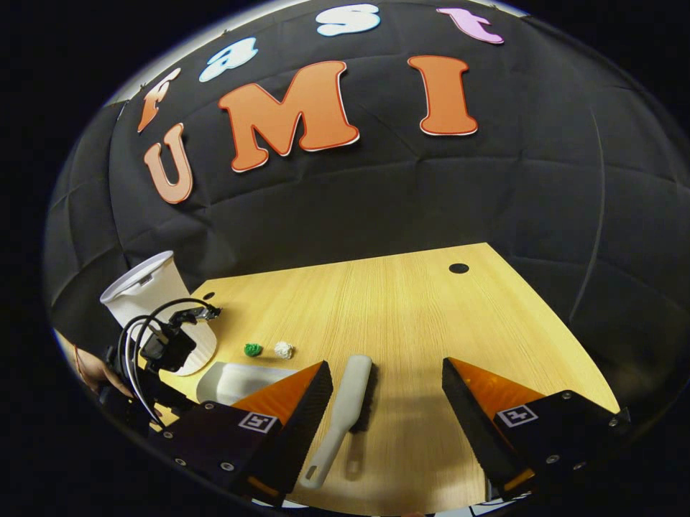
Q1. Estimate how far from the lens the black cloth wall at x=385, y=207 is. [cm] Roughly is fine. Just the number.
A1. 60

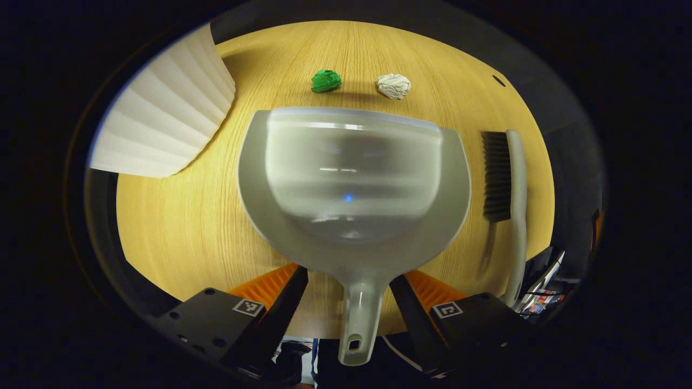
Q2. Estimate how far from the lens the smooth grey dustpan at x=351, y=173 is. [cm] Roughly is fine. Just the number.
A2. 16

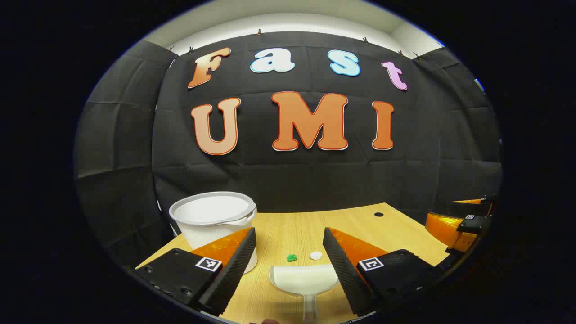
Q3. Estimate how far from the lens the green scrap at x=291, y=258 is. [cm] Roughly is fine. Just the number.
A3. 35

